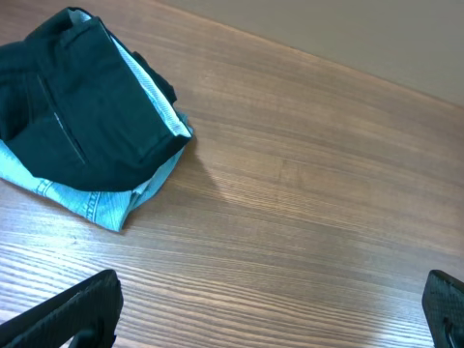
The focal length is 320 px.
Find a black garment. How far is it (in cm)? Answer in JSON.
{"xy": [56, 98], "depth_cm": 34.5}
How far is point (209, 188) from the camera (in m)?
0.479
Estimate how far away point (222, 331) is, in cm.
40.2
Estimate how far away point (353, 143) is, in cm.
60.3
